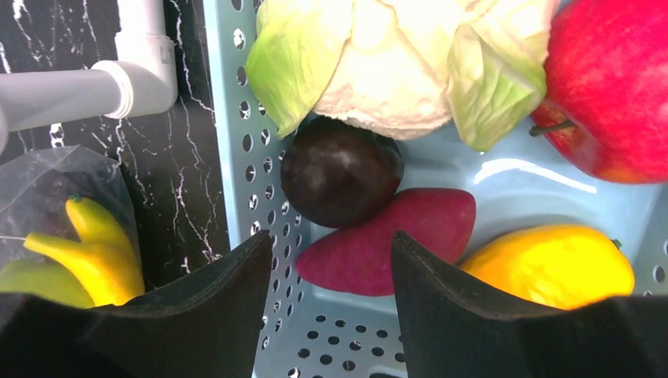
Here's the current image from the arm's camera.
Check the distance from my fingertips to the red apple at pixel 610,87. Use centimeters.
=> Approx. 11.3 cm.
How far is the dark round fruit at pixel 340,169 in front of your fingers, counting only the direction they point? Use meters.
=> Approx. 0.032 m.
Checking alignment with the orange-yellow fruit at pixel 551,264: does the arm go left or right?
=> Right.
